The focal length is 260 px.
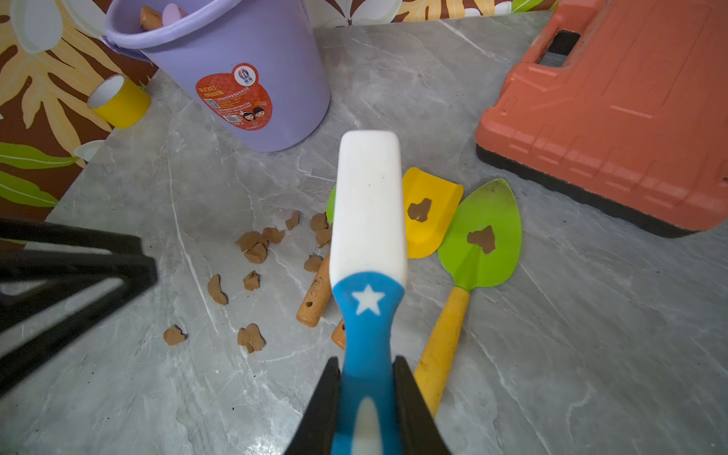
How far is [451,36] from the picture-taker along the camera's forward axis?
15.30 inches

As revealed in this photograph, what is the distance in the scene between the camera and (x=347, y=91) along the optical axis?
395 mm

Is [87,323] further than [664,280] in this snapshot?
No

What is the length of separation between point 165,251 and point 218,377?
0.192m

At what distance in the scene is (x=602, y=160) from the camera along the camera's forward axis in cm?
20.5

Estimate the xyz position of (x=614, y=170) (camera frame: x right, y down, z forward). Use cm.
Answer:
(20.0, -4.2, 20.2)

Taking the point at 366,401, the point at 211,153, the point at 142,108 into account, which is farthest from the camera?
the point at 142,108

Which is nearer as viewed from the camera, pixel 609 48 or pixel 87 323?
pixel 87 323

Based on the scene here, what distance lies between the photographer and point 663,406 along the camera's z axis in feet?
0.599

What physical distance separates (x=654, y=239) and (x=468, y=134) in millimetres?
192

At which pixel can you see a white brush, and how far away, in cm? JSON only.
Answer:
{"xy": [367, 204], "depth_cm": 12.2}

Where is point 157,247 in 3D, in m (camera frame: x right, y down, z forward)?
(-0.295, 0.027, 0.366)

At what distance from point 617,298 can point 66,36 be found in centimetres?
91.0

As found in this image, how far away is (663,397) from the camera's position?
7.26 inches

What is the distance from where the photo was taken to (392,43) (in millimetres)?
416

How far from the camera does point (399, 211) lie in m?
0.122

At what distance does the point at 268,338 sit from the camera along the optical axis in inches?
10.78

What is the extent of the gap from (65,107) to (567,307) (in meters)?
0.854
